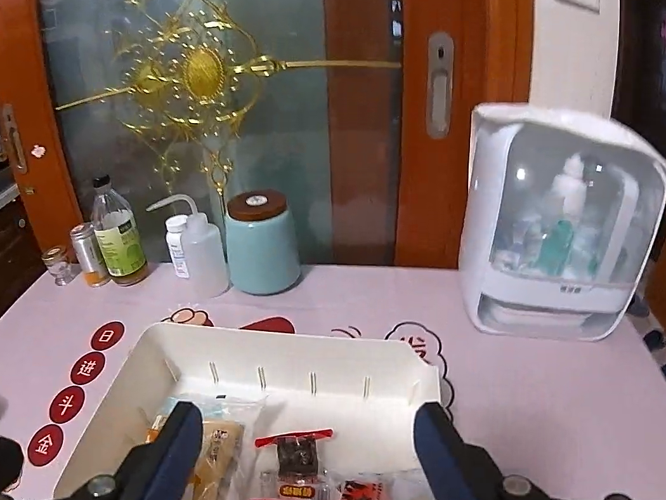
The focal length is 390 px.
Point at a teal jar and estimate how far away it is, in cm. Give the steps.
Location: (262, 250)
Opposite edges: (253, 191), (268, 293)
Size in the image = sqrt((268 - 253)^2 + (293 - 191)^2) = 103 px
Physical size ≈ 15.5 cm
Distance = focal length * physical size / size in the image = 390 * 15.5 / 103 = 58.7 cm
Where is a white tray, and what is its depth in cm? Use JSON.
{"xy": [361, 388], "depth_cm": 42.0}
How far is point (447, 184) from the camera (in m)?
0.56
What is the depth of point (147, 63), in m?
0.49
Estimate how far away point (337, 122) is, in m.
0.54
